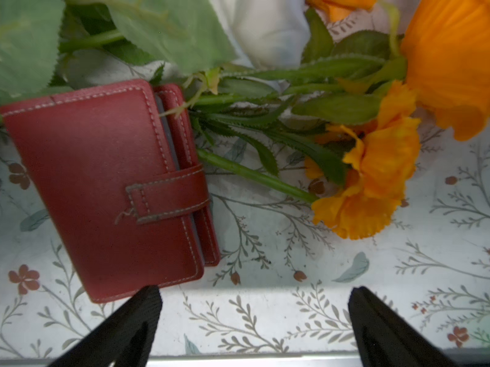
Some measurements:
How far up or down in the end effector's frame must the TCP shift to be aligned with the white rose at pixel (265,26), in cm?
10 centimetres up
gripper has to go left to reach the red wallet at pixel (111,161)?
yes
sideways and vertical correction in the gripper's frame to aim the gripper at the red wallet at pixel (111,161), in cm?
7 centimetres to the left, then 5 centimetres up
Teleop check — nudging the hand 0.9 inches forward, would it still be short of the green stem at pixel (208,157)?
yes
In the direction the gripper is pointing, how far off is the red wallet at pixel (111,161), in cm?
3 centimetres
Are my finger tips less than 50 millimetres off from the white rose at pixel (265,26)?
no
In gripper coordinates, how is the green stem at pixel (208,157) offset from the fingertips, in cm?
3 centimetres to the left, then 5 centimetres up, then 5 centimetres forward
